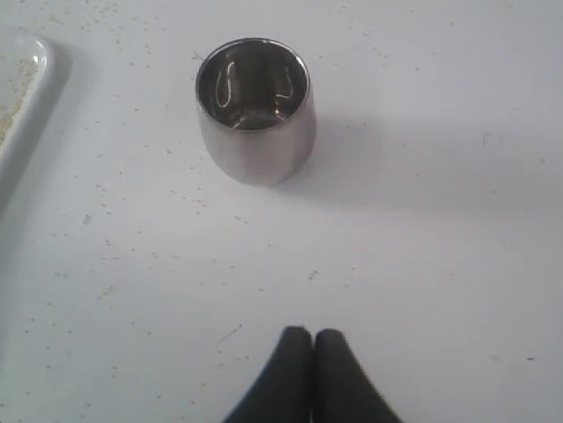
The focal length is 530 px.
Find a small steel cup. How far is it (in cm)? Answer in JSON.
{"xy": [255, 102], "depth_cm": 36.1}
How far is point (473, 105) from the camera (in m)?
0.40
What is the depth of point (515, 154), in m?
0.38
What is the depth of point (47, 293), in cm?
34.3
